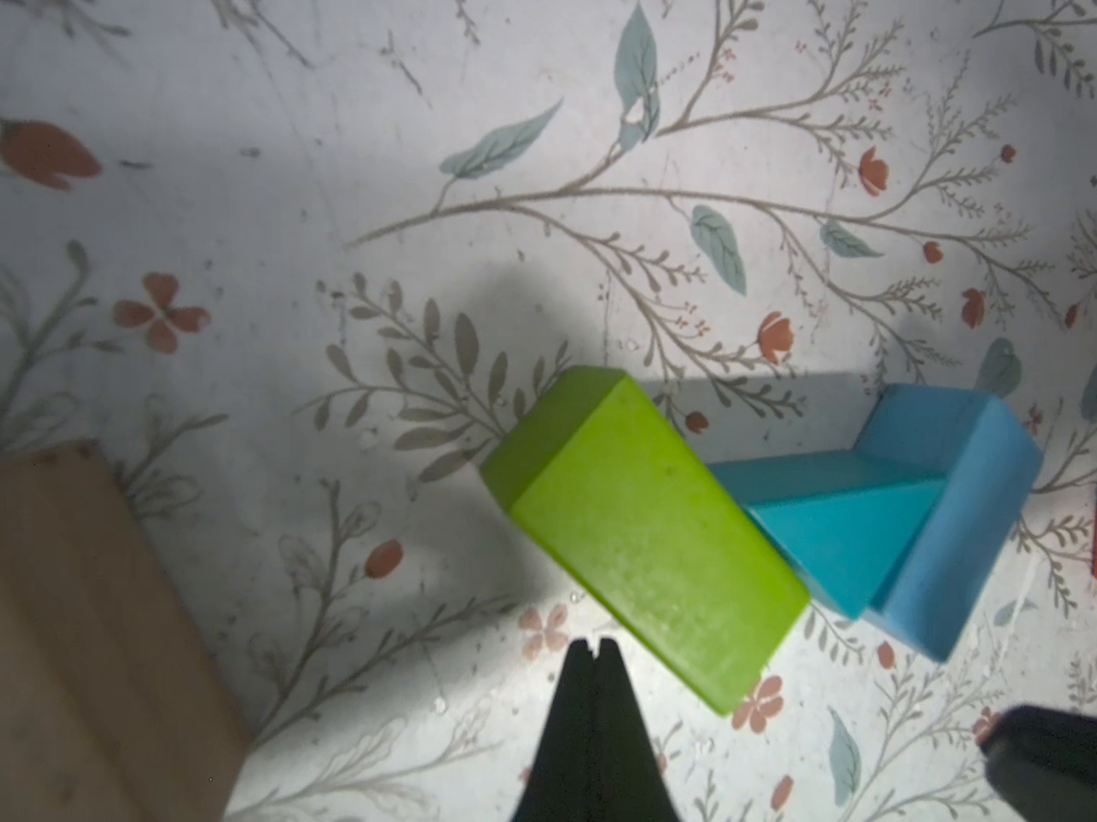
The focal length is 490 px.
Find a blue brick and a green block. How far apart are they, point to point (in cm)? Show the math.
Blue brick: pixel (839, 506), depth ≈ 10.0 cm
Green block: pixel (593, 473), depth ≈ 7.9 cm
Offset across the image ≈ 5.1 cm
Depth offset = 10.0 - 7.9 = 2.1 cm
Straight-line distance = √(offset across the image² + depth offset²) = √(5.1² + 2.1²) = 5.5 cm
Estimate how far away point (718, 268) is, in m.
0.117
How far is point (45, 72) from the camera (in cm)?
7.3
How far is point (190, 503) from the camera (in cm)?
8.3
